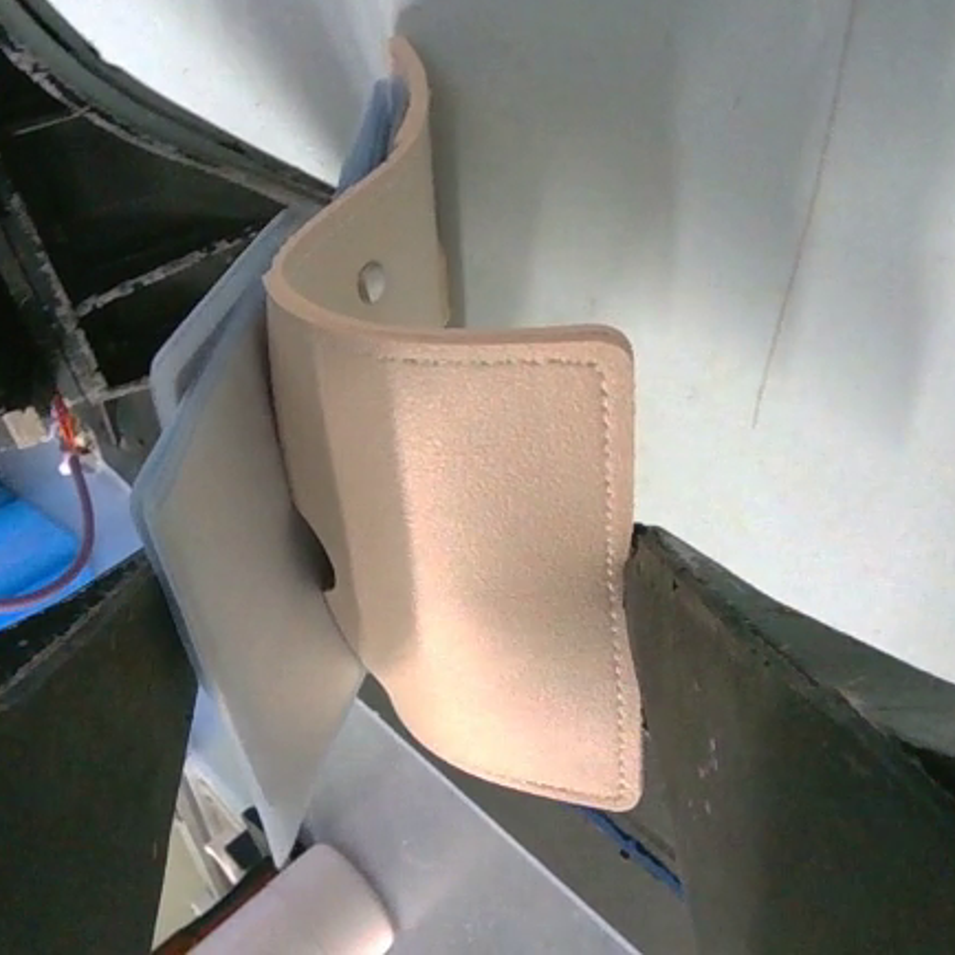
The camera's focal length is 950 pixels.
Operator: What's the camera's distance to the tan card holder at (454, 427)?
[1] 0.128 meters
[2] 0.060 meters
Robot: 1
